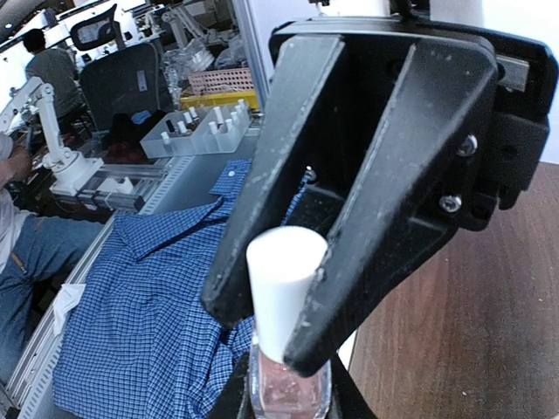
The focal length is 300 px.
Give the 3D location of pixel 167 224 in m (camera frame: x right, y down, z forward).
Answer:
(-0.219, 0.032, 0.531)

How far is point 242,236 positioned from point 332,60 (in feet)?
0.161

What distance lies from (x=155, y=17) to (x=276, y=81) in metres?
4.181

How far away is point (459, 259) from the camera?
0.406 meters

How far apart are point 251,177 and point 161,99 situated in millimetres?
1278

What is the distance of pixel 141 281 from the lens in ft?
1.541

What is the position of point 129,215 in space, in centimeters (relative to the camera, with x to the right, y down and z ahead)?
(-33.2, 1.6, 58.3)

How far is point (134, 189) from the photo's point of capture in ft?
2.267

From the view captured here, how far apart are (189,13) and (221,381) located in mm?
1263

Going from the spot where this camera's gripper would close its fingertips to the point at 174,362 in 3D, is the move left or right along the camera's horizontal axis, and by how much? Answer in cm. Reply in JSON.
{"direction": "left", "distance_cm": 15.2}

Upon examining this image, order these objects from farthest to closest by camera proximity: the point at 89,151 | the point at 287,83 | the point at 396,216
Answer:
the point at 89,151
the point at 287,83
the point at 396,216

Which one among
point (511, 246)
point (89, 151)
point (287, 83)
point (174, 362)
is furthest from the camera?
point (89, 151)

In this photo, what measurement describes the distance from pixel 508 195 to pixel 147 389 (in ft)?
1.359

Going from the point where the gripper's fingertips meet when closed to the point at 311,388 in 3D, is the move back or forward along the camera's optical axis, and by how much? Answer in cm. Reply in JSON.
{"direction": "back", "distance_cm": 3.0}

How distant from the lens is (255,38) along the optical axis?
60.5 cm

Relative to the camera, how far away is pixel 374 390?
1.002ft

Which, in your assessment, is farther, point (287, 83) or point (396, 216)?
point (287, 83)

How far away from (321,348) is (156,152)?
32.15 inches

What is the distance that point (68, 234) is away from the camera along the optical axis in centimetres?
65.2

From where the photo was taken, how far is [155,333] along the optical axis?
0.380 metres

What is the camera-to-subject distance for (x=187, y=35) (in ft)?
3.395

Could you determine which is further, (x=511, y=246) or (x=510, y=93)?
(x=511, y=246)

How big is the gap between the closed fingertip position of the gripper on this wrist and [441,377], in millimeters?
324

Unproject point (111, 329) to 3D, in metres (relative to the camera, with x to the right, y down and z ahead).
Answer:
(-0.282, 0.199, 0.401)

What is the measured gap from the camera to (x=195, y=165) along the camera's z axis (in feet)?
2.328

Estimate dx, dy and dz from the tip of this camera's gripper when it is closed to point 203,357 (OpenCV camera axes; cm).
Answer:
(-9.8, 12.6, 22.7)
